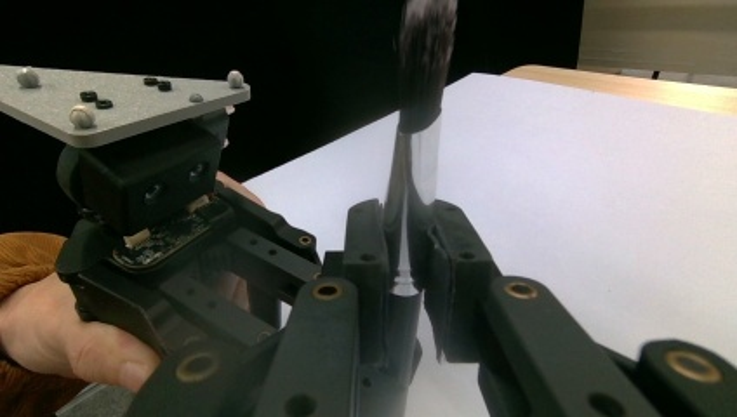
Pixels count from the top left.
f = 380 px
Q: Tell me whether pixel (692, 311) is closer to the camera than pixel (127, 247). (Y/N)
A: N
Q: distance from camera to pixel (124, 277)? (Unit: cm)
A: 13.0 cm
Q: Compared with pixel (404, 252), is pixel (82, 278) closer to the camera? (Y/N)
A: N
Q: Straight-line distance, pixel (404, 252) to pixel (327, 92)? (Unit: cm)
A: 77.3 cm
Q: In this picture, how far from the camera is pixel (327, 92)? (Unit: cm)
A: 81.1 cm
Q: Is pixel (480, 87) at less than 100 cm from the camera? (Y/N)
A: Y
